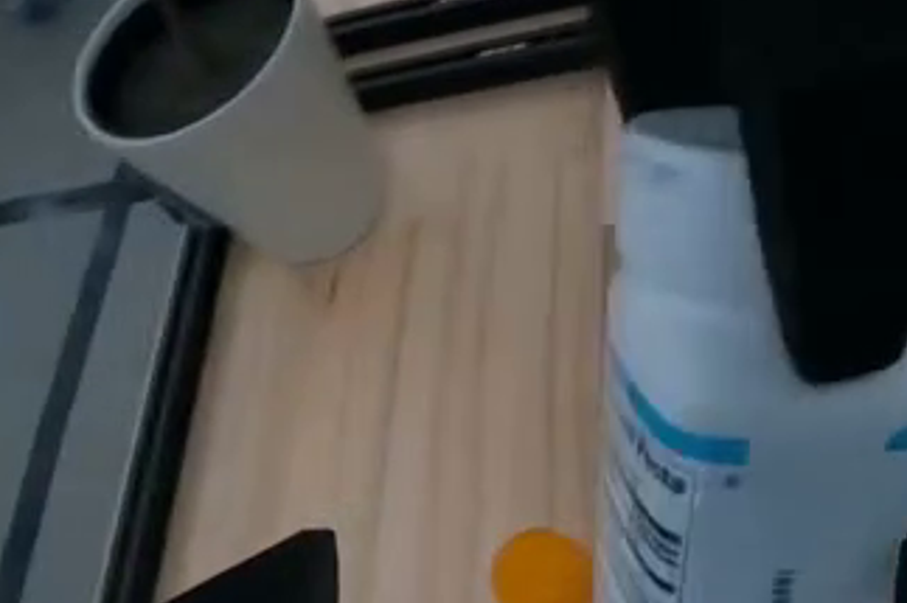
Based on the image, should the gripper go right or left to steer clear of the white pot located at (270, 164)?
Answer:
right
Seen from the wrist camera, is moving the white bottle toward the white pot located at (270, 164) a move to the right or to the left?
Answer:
left
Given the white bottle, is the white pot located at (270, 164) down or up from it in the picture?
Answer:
up
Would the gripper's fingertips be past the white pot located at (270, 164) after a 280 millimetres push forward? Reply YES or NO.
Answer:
NO
